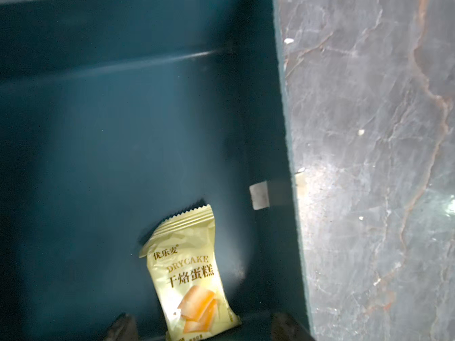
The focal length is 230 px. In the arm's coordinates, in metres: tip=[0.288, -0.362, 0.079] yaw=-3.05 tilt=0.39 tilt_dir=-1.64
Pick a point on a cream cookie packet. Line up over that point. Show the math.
Cream cookie packet: at (190, 280)
Spot straight below the gripper: (198, 268)
Offset right in the picture ≈ -0.006 m
Offset up in the picture ≈ -0.008 m
Picture right, in the arm's axes = (cos(yaw), sin(yaw)) = (cos(-3.05), sin(-3.05)) = (-0.996, -0.091)
Picture up, in the arm's axes = (-sin(yaw), cos(yaw)) = (0.091, -0.996)
Move = offset right × picture right + offset up × picture up = -0.006 × (-0.996, -0.091) + (-0.008) × (0.091, -0.996) = (0.005, 0.009) m
New position = tip + move = (0.288, -0.362) + (0.005, 0.009) = (0.293, -0.353) m
Length of the move = √(0.005² + 0.009²) = 0.010 m
Already lined up (within 0.02 m)? 0.010 < 0.02, so yes
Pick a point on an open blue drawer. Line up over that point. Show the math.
Open blue drawer: at (57, 146)
Spot straight below the gripper: (198, 268)
Offset right in the picture ≈ -0.090 m
Offset up in the picture ≈ 0.076 m
Picture right, in the arm's axes = (cos(yaw), sin(yaw)) = (cos(-3.05), sin(-3.05)) = (-0.996, -0.091)
Picture up, in the arm's axes = (-sin(yaw), cos(yaw)) = (0.091, -0.996)
Move = offset right × picture right + offset up × picture up = -0.090 × (-0.996, -0.091) + 0.076 × (0.091, -0.996) = (0.097, -0.068) m
New position = tip + move = (0.288, -0.362) + (0.097, -0.068) = (0.385, -0.430) m
Length of the move = √(0.097² + (-0.068)²) = 0.118 m
Already lined up (within 0.02 m)? 0.118 ≥ 0.02, so no
